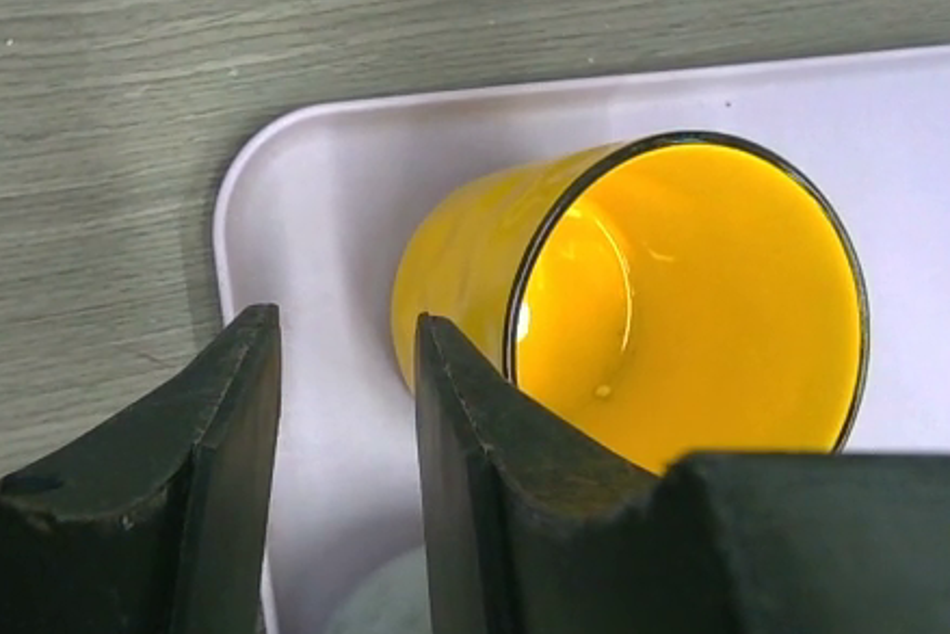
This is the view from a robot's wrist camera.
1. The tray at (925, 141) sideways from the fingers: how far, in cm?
For the tray at (925, 141): 20.6 centimetres to the right.
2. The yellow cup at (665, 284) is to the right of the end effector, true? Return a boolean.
true
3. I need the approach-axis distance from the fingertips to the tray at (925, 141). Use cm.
Around 13.5 centimetres to go.
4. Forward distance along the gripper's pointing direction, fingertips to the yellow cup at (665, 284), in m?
Roughly 0.058 metres.
